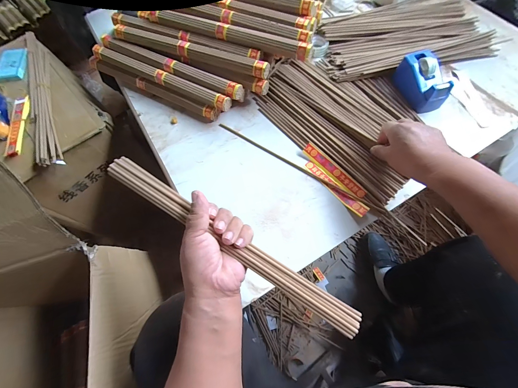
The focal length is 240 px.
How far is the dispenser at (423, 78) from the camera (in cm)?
44.0
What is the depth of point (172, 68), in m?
0.45
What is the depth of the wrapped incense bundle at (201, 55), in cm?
45.3
